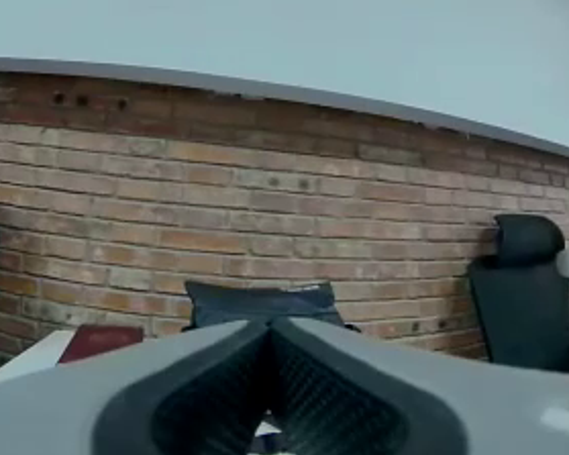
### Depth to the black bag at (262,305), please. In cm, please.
Roughly 58.0 centimeters from the viewpoint.

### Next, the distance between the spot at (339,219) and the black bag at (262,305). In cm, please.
approx 39.1 centimeters

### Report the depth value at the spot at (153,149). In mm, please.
I'd say 748 millimeters.

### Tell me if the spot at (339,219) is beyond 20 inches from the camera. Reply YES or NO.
YES

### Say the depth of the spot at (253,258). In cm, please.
Estimated at 81.4 centimeters.

